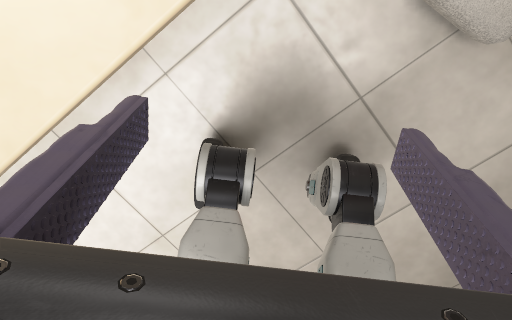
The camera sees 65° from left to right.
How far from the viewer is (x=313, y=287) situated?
7.5 centimetres

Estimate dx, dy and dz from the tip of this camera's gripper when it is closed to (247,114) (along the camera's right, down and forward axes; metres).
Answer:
(-0.034, -0.122, 0.979)

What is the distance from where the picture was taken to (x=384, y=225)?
1.336m

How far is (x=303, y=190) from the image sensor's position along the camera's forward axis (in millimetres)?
1290

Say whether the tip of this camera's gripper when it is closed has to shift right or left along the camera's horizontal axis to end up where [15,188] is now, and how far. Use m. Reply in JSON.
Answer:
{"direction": "left", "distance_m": 0.077}

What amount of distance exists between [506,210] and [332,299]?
9.4 centimetres

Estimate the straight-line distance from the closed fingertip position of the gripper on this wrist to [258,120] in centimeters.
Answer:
99.1

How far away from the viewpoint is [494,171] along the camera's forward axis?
1.238 meters

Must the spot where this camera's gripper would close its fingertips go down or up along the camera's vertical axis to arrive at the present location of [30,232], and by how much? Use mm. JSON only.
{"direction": "down", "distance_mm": 32}

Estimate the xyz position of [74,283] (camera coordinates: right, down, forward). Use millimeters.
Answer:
(-32, 21, 69)

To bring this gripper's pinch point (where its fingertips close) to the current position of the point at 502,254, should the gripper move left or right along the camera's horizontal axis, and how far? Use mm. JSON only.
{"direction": "right", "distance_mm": 62}

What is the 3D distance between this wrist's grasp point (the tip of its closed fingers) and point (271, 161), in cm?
104.3

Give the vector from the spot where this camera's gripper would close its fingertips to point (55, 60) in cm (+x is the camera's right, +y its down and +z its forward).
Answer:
(-21.6, -8.9, 20.5)

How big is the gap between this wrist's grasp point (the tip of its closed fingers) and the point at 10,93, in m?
0.356

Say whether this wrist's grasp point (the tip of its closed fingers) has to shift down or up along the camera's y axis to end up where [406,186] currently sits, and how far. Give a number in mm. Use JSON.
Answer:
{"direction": "down", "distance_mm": 26}

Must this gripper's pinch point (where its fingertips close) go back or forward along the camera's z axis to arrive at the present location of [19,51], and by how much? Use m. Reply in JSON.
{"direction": "forward", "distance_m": 0.202}

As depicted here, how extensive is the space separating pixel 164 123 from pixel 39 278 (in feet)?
3.841

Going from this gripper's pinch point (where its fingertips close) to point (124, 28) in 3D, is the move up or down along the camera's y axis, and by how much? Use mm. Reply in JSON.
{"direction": "up", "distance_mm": 117}

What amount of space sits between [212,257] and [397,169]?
51.8cm

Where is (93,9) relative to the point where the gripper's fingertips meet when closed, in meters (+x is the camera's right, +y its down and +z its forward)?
(-0.167, -0.133, 0.182)
